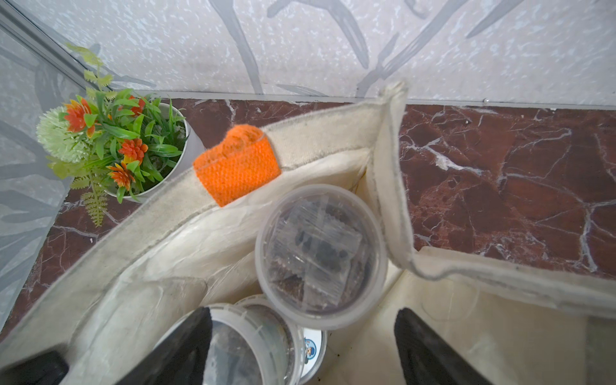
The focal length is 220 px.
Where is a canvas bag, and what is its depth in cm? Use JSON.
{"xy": [174, 261], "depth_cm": 14.2}
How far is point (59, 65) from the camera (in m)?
0.436
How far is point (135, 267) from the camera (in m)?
0.128
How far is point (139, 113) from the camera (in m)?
0.224
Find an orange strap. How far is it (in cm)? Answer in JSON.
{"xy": [238, 165], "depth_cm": 10.5}
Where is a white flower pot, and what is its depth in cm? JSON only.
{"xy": [193, 149], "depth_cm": 28.5}
